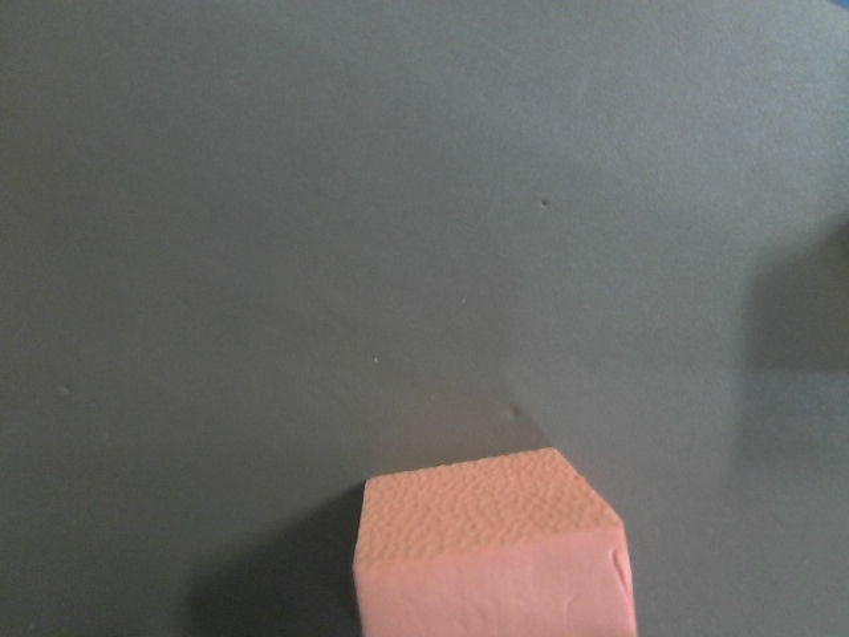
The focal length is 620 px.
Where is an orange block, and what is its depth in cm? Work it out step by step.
Location: (491, 551)
Opposite edges: (357, 542), (626, 542)
Span in the image = 626 − 357 = 269 px
Physical span ≈ 6.1 cm
Distance = focal length × physical span ÷ span in the image = 620 × 6.1 ÷ 269 = 14.1 cm
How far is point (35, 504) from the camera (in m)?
0.188
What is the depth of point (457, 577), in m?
0.131
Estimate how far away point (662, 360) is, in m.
0.192
